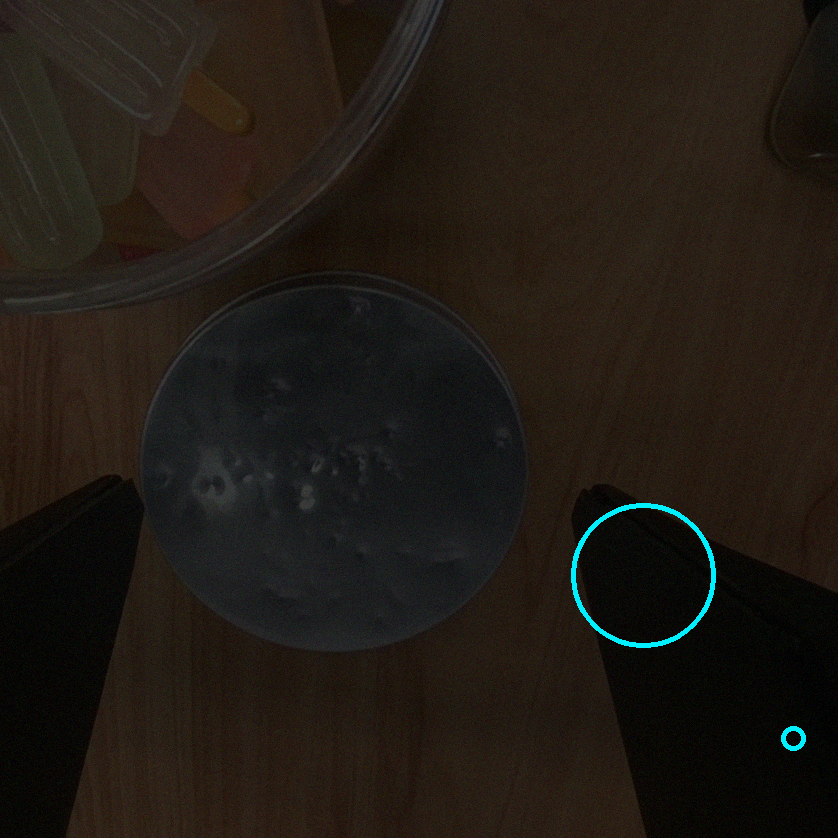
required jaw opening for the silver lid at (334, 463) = 78 mm
